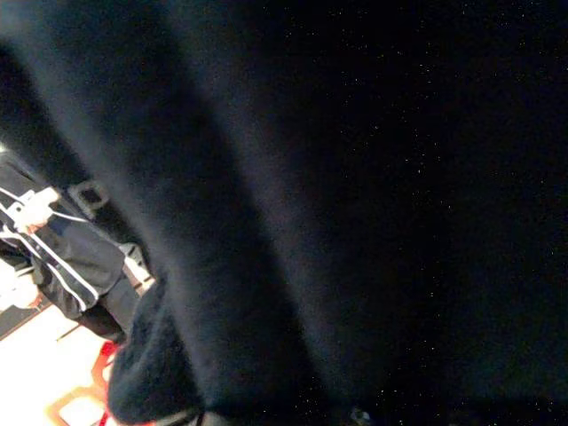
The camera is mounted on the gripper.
**Which of the two, the spot at pixel (135, 325) or the spot at pixel (65, 53), is further from the camera?**
spot at pixel (135, 325)

**How far into the scene is the spot at pixel (166, 18), counting from the camera in inches?**
1.8

**How far back from the lens is the spot at pixel (145, 16) in inches?**
1.8

**If I drew a straight line from the spot at pixel (166, 18) to the spot at pixel (145, 16), how long would it be in inches?**
0.1

**Estimate the distance between the camera and the spot at pixel (210, 21). (Unit: inches)**
1.8

**please estimate depth for the spot at pixel (228, 98)
(Unit: inches)**
2.0

**From where this photo was taken, how far away is the spot at pixel (170, 21) in inches?**
1.8

